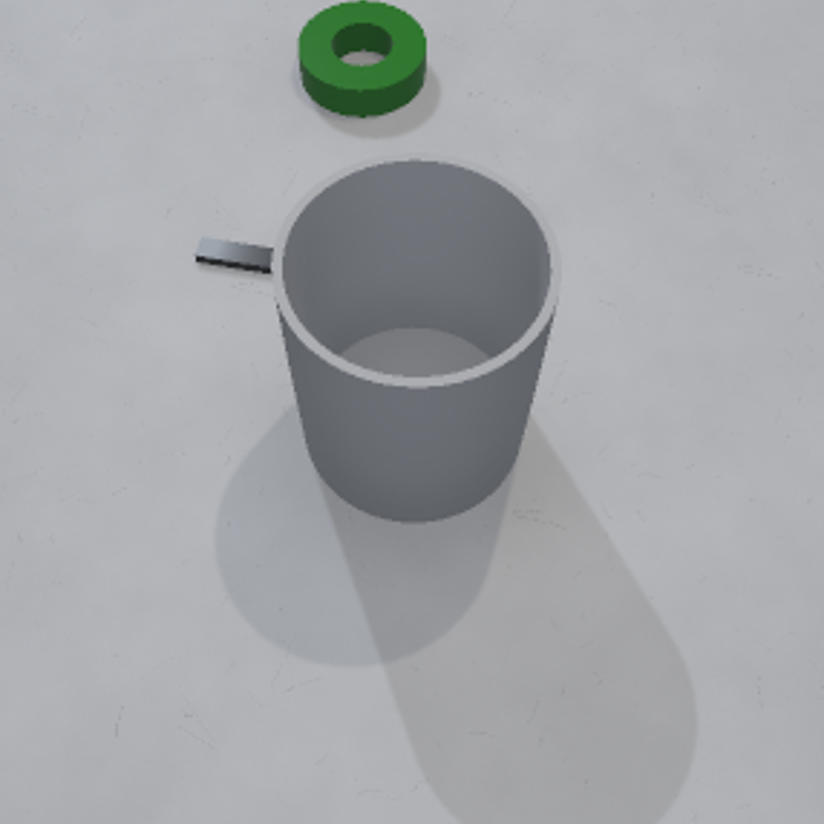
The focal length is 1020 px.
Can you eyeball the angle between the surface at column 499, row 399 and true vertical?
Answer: Approximately 1°.
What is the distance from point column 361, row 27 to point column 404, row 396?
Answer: Approximately 29.1 centimeters.
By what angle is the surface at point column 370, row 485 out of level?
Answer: Approximately 89°.
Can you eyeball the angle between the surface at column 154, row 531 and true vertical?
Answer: Approximately 90°.
